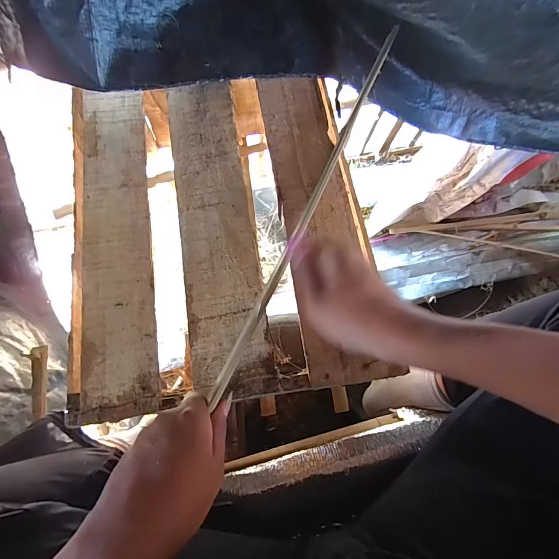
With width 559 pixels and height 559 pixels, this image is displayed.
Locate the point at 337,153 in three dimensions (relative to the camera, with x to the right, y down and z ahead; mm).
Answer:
(69, -151, 413)

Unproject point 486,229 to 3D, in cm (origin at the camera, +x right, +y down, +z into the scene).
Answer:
(66.1, -15.9, 110.3)

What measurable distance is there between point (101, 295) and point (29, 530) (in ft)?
0.728

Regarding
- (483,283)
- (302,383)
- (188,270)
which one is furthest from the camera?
(483,283)

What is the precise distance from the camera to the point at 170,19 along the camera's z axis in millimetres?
455

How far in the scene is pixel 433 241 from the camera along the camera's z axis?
1.121 metres

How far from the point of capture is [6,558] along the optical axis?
296 millimetres

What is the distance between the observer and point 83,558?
210 millimetres

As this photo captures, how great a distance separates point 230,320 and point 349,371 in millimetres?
135

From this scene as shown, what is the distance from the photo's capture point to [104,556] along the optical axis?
210mm

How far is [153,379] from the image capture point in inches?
13.62

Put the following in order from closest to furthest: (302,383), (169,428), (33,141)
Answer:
(169,428) < (302,383) < (33,141)

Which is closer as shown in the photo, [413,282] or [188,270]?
[188,270]

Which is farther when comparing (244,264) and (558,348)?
(244,264)

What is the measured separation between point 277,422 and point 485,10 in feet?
2.660

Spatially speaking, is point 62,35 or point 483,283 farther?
point 483,283

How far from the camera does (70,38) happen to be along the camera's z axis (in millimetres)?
406

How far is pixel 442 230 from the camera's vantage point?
3.707ft

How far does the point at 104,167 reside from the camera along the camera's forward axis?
1.408 ft

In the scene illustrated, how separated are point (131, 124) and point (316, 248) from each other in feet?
1.045

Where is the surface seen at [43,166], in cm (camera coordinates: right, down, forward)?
(-50.6, -24.2, 74.1)

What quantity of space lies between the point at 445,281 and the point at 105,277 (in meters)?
0.944

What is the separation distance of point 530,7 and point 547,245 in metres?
0.876
